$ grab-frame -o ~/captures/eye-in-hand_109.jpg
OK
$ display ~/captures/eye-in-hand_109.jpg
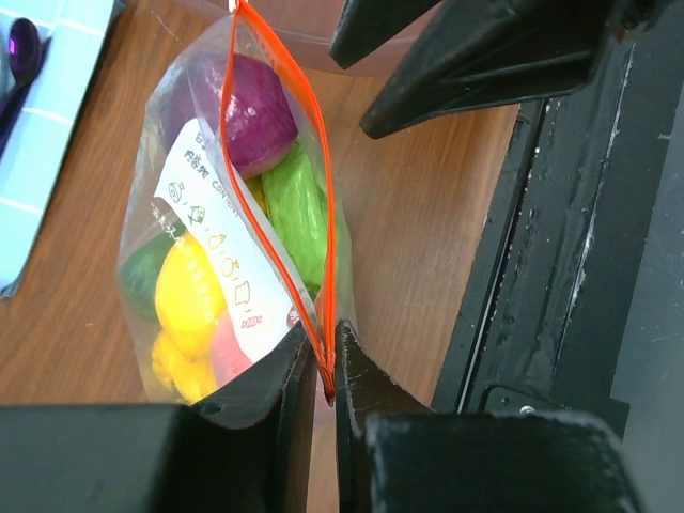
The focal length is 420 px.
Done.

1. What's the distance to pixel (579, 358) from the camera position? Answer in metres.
Around 0.344 meters.
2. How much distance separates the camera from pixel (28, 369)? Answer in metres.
About 0.351 meters.
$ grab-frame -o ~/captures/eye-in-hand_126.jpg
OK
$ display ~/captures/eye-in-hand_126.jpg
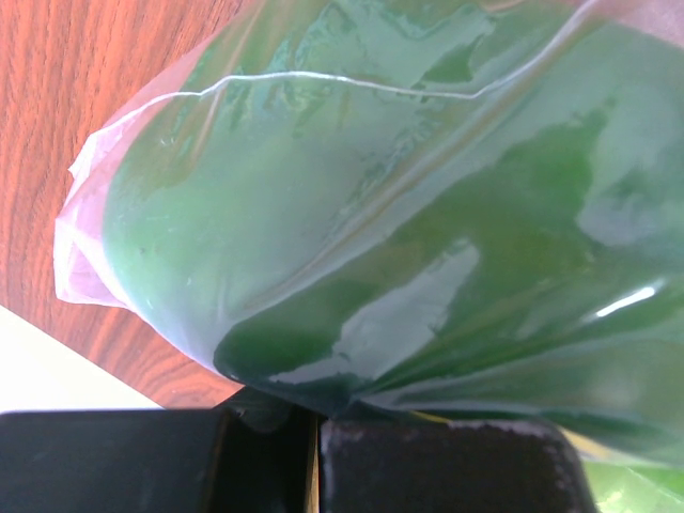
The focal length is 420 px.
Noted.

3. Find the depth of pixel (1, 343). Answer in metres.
About 0.301 meters.
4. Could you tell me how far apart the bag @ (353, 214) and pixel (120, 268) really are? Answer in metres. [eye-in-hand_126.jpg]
They're about 0.051 meters apart.
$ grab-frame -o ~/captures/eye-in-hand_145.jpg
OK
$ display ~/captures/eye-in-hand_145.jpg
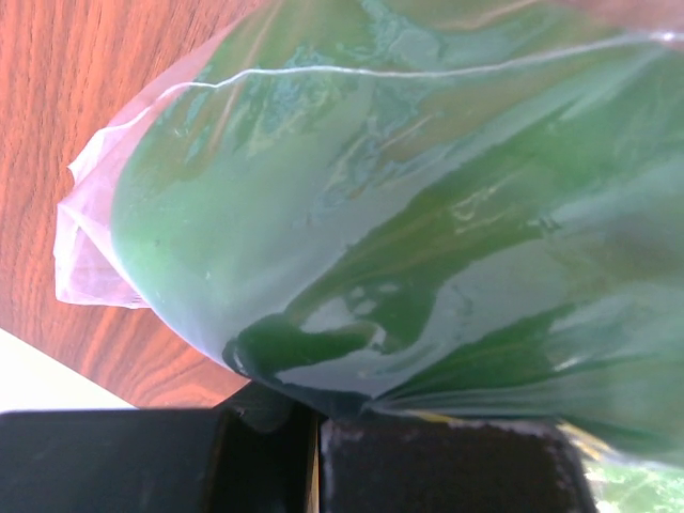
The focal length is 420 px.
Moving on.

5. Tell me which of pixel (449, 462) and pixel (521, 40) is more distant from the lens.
It would be pixel (521, 40).
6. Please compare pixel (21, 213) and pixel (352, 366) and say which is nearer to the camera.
pixel (352, 366)
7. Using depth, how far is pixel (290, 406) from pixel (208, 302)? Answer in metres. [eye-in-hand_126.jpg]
Roughly 0.024 meters in a straight line.
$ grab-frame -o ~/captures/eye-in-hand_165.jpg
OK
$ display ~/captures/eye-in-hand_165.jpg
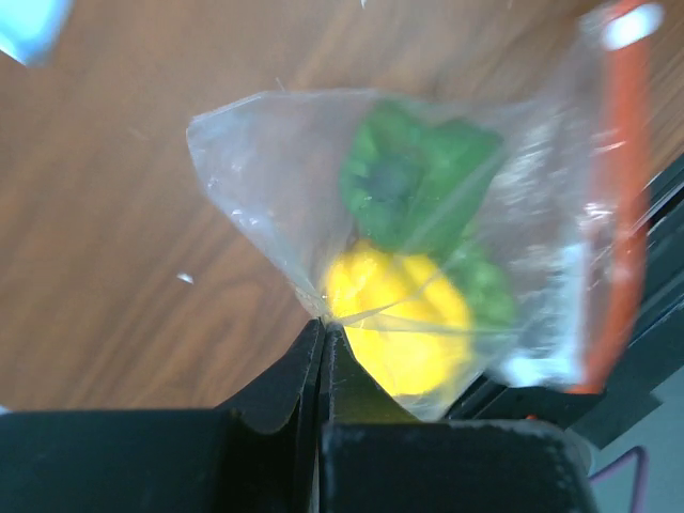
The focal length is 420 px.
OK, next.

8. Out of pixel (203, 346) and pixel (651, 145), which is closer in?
Pixel (651, 145), by the look of it.
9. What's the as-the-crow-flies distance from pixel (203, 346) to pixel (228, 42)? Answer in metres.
0.231 meters
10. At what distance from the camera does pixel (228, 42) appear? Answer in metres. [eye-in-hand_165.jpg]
About 0.260 meters from the camera.
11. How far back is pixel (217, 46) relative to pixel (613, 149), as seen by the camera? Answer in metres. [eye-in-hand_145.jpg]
Depth difference is 0.033 meters.
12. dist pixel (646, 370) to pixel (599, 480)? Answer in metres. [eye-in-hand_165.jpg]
Around 0.124 meters, point to point.
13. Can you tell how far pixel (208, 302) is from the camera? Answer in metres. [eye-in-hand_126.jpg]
Somewhere near 0.078 meters.
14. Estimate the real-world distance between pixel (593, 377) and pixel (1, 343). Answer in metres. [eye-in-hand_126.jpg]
I get 0.378 meters.
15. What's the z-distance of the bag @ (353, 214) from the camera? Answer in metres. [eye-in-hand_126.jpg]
Roughly 0.072 meters from the viewpoint.
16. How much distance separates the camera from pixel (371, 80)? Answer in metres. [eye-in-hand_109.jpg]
Its depth is about 0.381 meters.
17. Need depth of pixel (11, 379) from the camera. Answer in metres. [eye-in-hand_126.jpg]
The camera is 0.296 meters from pixel (11, 379).
